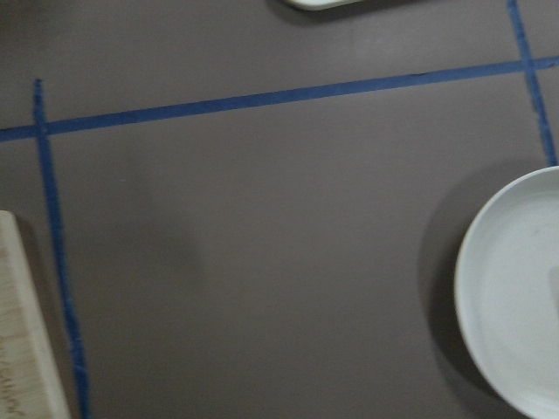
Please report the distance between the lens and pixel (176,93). about 32.5 centimeters
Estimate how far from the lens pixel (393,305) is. about 32.0 centimeters
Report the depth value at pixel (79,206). about 31.1 centimeters
